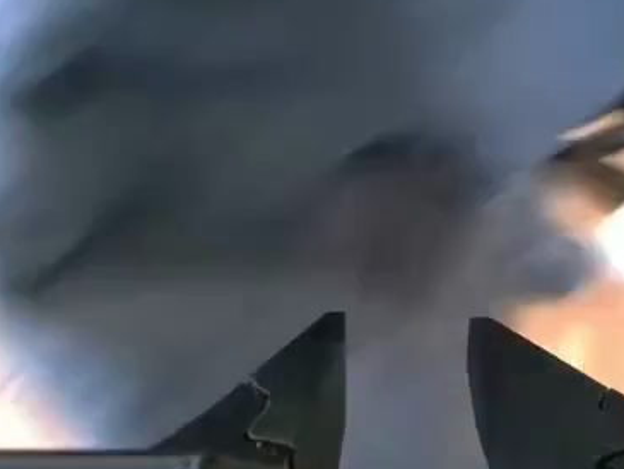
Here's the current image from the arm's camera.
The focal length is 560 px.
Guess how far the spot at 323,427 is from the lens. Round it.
8 cm
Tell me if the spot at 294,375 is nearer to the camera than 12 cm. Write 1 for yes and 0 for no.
1
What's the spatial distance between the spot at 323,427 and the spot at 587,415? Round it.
4 cm
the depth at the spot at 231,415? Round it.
7 cm
